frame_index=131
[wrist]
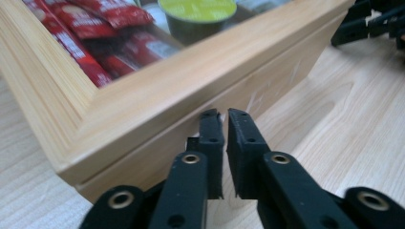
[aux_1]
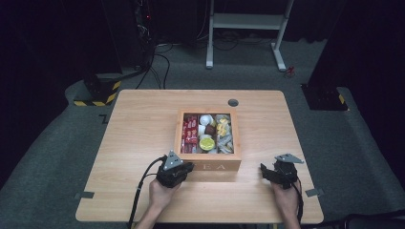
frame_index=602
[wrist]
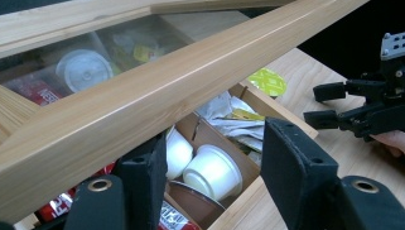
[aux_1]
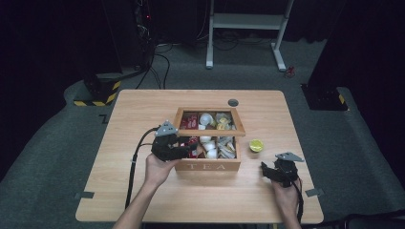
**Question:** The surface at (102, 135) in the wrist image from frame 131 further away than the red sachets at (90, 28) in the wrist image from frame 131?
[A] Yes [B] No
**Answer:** B

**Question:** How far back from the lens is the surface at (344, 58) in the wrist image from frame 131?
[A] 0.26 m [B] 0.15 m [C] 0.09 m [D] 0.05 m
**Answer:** A

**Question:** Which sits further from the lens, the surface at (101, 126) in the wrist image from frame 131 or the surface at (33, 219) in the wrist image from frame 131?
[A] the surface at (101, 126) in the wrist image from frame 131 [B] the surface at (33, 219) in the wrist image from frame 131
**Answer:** B

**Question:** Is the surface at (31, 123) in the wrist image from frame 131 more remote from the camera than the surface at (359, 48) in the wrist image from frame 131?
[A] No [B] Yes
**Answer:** A

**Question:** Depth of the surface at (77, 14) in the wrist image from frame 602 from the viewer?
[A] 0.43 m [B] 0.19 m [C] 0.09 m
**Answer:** A

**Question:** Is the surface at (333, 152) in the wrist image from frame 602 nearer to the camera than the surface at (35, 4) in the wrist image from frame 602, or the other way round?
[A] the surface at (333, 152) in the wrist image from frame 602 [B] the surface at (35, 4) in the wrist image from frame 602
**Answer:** A

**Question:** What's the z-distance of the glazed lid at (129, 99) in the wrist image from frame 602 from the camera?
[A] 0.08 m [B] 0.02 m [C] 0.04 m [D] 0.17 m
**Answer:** A

